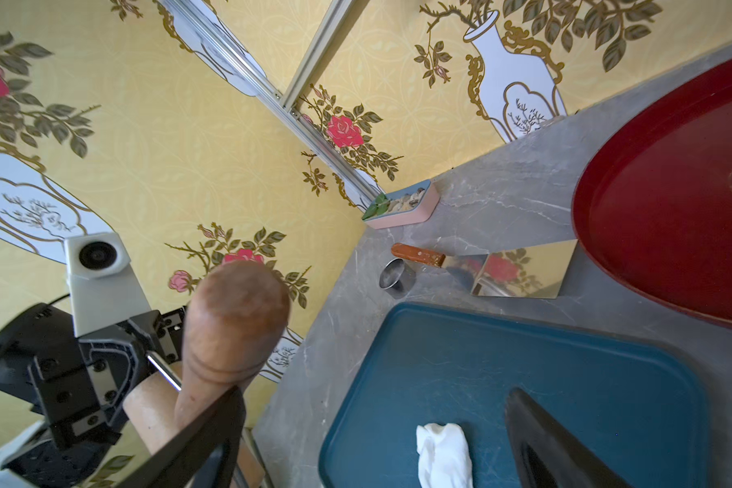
Input: Along the image's horizontal axis, which side of the thin metal rod seen at (153,356) do the jaws fall on?
Output: right
Input: In the image, should the red plate seen at (664,189) move up or down to reach the thin metal rod seen at (153,356)?
Output: down
Input: In the wrist camera image, does the thin metal rod seen at (153,356) need to be moved right or left to be at the red plate seen at (664,189)?
Output: right
Input: Which way, closer to the camera or farther from it, must the thin metal rod seen at (153,356) be carried to arrive at the red plate seen at (664,189)?
Output: farther
